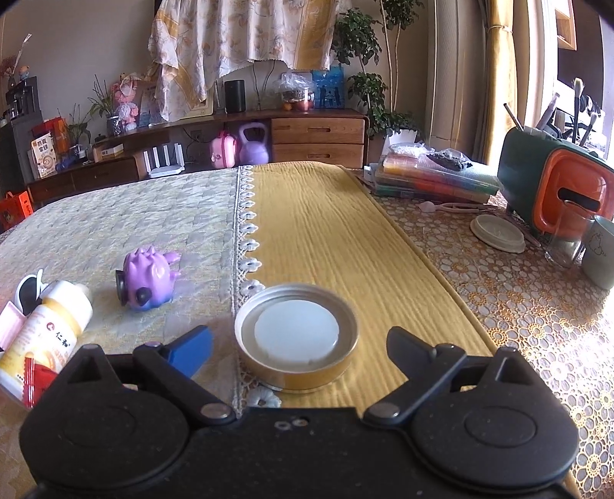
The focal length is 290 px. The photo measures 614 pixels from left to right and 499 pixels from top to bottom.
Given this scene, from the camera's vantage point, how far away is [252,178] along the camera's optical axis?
1.528 ft

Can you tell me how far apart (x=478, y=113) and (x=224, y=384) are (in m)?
1.661

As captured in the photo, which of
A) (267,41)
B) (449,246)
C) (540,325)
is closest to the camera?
(540,325)

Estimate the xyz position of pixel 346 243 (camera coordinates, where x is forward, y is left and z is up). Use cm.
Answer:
(29.5, -4.7, 1.9)

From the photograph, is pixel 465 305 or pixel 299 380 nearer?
pixel 299 380

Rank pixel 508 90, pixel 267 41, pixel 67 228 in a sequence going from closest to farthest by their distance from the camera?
pixel 67 228 → pixel 508 90 → pixel 267 41

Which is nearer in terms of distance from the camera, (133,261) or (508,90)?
(133,261)

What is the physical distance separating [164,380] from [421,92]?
185.5 centimetres

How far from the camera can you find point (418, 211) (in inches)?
14.47

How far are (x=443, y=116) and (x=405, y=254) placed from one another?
148.3 centimetres

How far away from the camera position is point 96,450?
1.37 inches

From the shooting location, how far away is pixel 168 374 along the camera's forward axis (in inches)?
2.70

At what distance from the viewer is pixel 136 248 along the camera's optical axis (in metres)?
0.293

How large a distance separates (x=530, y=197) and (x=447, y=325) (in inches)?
10.03

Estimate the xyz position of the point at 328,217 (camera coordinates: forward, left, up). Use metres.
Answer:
(0.342, -0.033, 0.053)

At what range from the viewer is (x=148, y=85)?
4.683ft

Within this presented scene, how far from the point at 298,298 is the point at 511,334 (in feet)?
0.589

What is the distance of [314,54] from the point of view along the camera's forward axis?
1.331 metres

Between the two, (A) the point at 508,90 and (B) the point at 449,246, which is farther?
(A) the point at 508,90

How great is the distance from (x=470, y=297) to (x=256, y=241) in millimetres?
220

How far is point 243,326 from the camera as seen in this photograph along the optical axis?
0.579 feet

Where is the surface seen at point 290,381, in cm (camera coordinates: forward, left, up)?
(14.6, 0.6, -6.5)

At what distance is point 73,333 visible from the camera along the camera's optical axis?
0.161 metres
